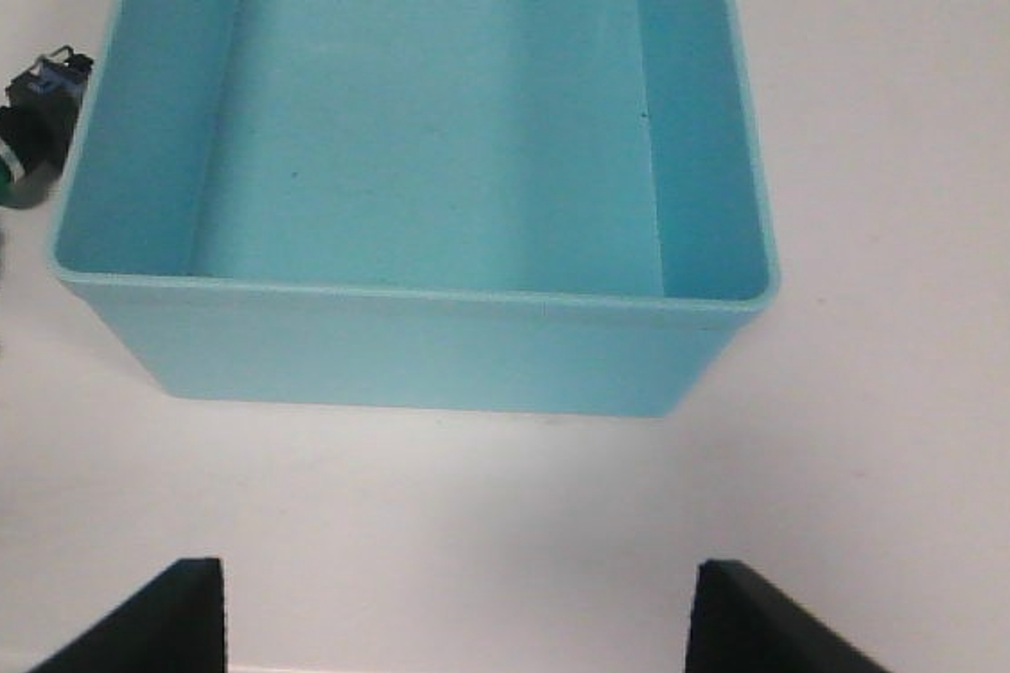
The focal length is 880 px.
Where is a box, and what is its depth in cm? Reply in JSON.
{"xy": [472, 205], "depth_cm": 41.9}
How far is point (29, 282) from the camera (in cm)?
40.0
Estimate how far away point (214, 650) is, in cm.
11.0
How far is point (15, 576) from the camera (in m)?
0.343
